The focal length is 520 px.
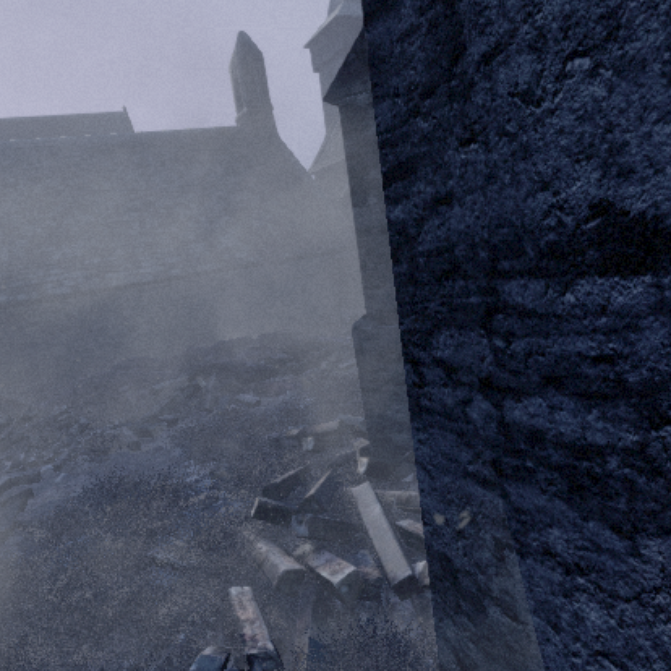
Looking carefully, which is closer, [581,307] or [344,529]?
[581,307]

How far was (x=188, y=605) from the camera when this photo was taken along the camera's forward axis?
4615 mm

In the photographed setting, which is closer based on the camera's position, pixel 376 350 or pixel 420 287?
pixel 420 287

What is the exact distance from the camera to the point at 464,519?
2.19m

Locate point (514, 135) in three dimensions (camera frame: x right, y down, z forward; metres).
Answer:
(0.52, -0.58, 1.59)

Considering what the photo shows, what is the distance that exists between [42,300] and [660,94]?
17.9m

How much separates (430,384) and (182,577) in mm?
4388

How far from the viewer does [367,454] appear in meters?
6.58

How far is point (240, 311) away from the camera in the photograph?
19.3m

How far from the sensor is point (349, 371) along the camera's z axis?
12861 mm

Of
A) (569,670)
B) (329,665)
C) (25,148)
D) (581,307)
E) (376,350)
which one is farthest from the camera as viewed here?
(25,148)

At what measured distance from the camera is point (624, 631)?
159cm

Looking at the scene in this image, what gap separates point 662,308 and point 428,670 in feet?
10.7

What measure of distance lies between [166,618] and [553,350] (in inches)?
163

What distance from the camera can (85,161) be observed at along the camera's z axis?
827 inches

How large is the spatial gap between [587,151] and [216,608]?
450 centimetres

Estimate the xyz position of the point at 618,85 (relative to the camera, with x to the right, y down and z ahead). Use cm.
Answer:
(66, -59, 131)

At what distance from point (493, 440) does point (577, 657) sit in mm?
769

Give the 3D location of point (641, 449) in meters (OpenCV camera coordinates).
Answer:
(0.81, 0.31, 1.43)

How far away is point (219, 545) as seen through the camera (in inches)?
207

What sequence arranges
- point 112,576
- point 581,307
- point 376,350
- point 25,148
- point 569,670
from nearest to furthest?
point 581,307
point 569,670
point 112,576
point 376,350
point 25,148

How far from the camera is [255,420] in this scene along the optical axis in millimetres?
8907
